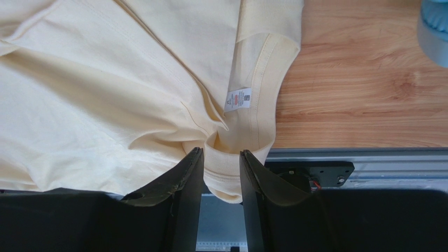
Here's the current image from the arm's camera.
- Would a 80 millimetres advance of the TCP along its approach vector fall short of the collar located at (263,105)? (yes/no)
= Yes.
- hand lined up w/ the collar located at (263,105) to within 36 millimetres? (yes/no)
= No.
